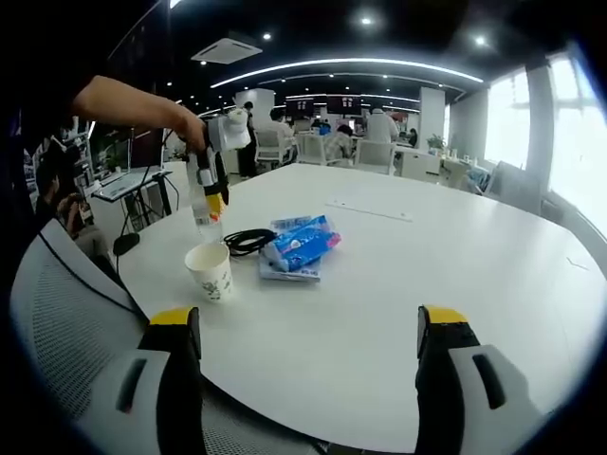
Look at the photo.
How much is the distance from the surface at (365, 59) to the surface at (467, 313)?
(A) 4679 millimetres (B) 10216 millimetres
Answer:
(A)
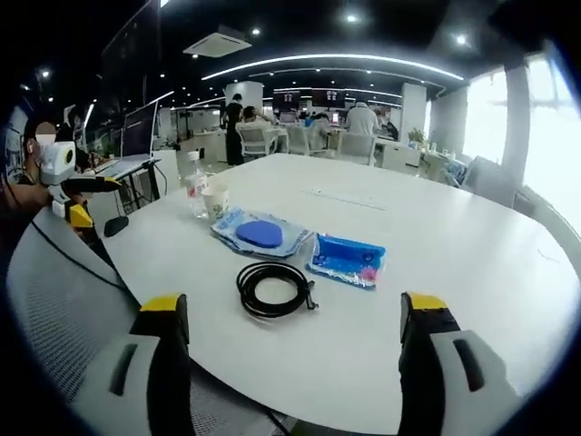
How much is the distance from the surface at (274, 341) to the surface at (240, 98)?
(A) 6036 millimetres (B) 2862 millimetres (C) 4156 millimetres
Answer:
(C)
